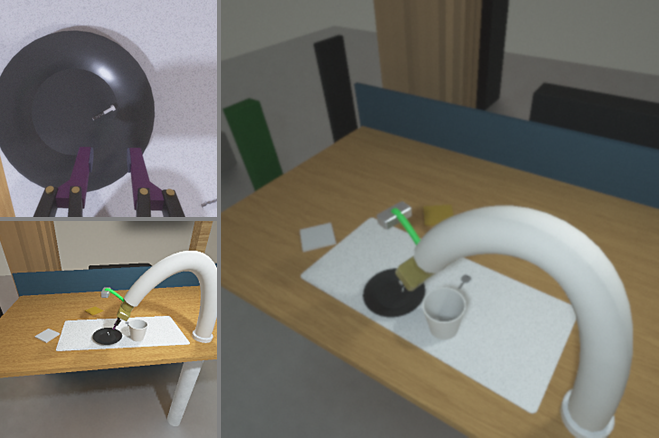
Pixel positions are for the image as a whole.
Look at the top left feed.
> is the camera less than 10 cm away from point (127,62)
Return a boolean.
false
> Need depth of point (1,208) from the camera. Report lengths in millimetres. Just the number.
216
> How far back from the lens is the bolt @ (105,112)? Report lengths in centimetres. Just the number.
20.7
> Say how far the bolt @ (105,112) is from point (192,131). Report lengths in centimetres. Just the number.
8.9
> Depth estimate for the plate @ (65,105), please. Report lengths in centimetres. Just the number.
21.0
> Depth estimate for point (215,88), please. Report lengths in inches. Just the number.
8.5
